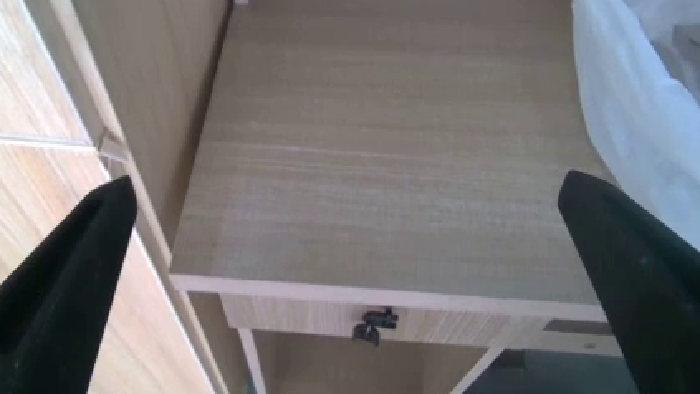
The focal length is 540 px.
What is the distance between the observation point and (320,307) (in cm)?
47.5

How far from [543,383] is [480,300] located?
81.4 cm

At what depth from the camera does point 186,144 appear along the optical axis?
18.97 inches

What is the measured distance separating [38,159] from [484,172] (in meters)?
0.35

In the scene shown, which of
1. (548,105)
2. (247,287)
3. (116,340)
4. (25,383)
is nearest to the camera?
(25,383)

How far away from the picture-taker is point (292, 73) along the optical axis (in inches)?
21.19

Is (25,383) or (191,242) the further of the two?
(191,242)

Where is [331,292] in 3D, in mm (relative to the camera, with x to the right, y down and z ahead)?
(-14, 73, 414)

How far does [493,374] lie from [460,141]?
0.76 m

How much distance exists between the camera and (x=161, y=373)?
0.75 meters

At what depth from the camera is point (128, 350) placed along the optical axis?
66.8cm

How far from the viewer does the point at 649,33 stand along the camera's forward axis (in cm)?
59.5

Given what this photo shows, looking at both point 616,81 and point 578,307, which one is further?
point 616,81

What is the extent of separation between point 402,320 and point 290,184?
161 millimetres

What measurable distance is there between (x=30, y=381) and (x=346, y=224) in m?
0.37

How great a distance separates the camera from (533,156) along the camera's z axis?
1.654 ft

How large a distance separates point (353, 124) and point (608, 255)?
0.40 m

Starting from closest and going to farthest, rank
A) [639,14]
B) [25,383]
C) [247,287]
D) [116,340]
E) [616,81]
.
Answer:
[25,383] → [247,287] → [616,81] → [639,14] → [116,340]

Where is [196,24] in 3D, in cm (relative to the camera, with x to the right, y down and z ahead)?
(-13.8, -15.4, 48.6)

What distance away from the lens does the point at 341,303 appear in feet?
1.52

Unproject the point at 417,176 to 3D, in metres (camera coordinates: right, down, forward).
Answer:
(0.057, -0.017, 0.478)

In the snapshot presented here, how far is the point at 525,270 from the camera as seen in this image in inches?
17.08
